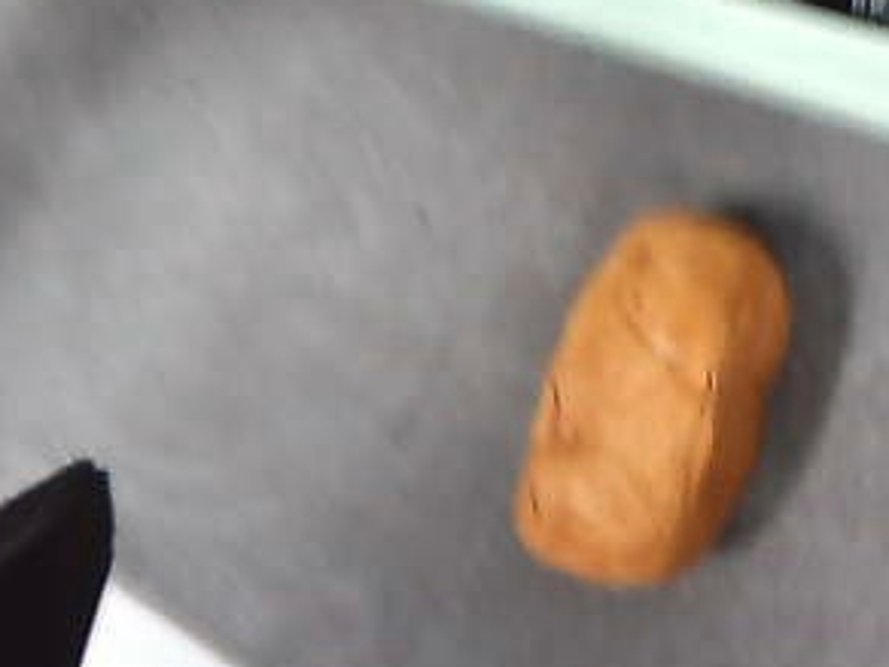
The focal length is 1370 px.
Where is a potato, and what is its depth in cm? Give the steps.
Location: (653, 394)
Endpoints: (607, 583), (708, 210)
Size in pixels = sqrt((708 - 607)**2 + (583 - 210)**2) = 386 px
Physical size ~ 9.3 cm
Depth = focal length * physical size / size in pixels = 1370 * 9.3 / 386 = 33.0 cm
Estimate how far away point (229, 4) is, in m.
0.477
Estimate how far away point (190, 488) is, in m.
0.430
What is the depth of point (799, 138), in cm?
36.6
